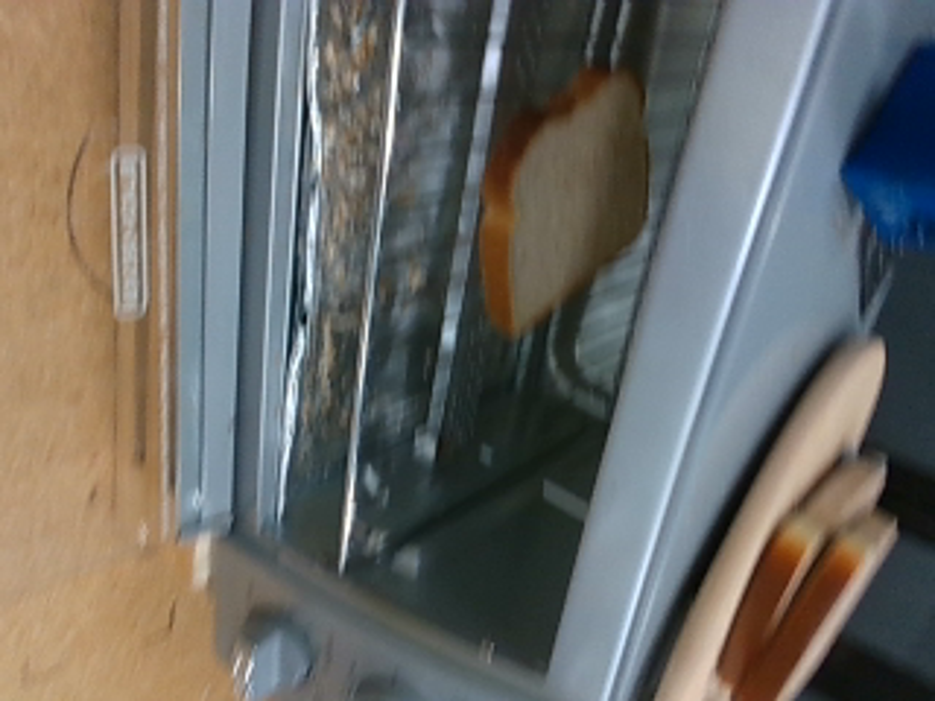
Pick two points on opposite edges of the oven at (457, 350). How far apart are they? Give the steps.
Real size: about 29.1 cm
Endpoints: (124, 350), (828, 350)
Size in the image = 828 - 124 = 704 px
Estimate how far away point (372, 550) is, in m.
0.385
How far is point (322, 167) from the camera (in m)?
0.319
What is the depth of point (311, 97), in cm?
30.4
